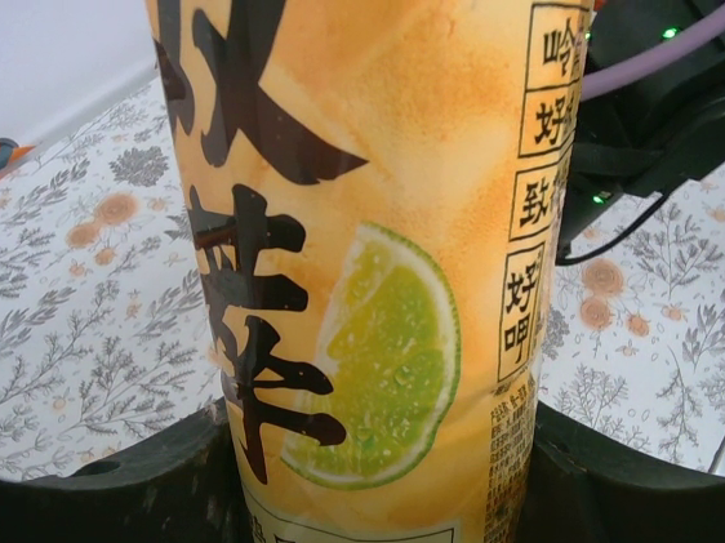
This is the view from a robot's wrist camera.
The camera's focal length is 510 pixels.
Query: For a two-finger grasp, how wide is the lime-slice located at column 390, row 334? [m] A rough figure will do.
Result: approximately 0.02 m
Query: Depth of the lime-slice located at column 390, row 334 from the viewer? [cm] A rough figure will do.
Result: approximately 6 cm
